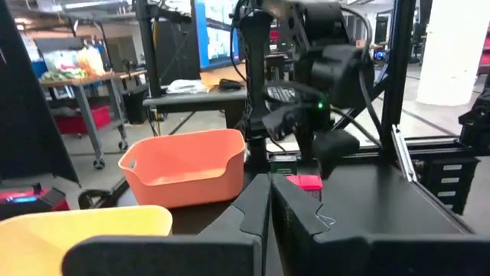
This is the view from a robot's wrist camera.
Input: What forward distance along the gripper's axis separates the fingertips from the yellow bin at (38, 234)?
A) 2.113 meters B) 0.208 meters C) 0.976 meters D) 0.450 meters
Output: B
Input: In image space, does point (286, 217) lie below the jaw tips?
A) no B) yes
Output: B
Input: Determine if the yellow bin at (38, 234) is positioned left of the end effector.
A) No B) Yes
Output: B
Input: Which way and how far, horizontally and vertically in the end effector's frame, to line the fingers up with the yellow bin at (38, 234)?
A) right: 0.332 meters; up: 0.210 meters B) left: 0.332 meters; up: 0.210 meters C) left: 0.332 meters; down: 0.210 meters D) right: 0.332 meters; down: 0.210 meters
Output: C
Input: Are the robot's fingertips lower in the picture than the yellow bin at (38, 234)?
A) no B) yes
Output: A
